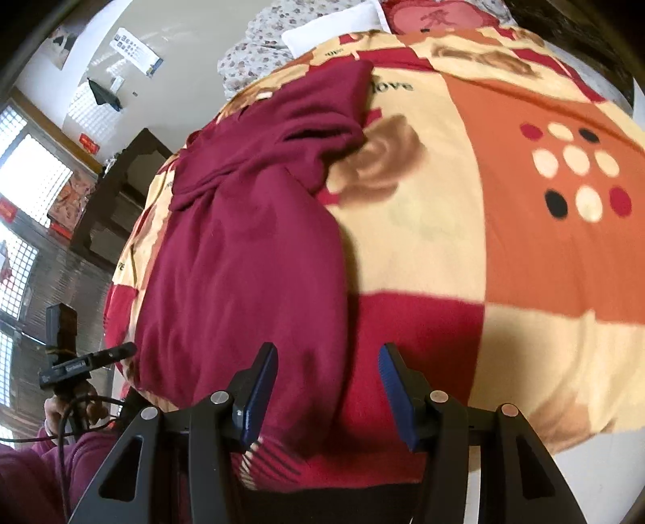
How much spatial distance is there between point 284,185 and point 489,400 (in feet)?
0.78

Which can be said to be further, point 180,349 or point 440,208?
point 180,349

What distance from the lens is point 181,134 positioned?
1.40 meters

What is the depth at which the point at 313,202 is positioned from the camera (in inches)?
8.00

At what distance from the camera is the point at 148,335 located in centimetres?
27.9

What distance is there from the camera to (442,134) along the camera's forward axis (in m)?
0.20

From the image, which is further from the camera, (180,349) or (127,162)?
(127,162)

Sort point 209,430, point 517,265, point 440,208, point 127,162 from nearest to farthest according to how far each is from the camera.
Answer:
point 209,430, point 517,265, point 440,208, point 127,162

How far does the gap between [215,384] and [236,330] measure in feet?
0.17

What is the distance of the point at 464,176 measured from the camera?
0.17 meters

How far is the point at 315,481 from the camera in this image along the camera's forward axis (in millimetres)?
130

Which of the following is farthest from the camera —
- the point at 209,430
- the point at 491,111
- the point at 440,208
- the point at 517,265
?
the point at 491,111

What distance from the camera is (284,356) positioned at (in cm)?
16.4

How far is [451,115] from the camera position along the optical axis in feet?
0.67

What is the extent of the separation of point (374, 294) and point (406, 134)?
17.8cm

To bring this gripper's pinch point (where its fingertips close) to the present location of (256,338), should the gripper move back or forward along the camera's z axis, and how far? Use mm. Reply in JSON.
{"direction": "forward", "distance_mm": 58}

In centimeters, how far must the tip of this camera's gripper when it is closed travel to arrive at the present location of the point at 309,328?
3.6

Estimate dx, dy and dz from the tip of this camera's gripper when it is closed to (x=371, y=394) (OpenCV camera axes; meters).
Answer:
(0.026, 0.026, 0.004)

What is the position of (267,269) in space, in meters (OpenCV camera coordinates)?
(-0.048, -0.014, 0.208)

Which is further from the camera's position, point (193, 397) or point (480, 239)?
point (193, 397)

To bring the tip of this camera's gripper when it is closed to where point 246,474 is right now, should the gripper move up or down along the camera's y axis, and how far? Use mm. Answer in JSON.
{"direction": "down", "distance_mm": 112}

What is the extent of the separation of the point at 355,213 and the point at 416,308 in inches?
3.79

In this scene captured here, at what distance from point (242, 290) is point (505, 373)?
212 millimetres

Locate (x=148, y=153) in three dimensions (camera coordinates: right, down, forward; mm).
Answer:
(-1377, -1040, 1384)

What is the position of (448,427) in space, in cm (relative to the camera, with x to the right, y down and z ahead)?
(3.7, 4.2, 5.8)

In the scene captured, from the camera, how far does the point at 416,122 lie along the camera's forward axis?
0.695ft

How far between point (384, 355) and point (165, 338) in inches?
10.73
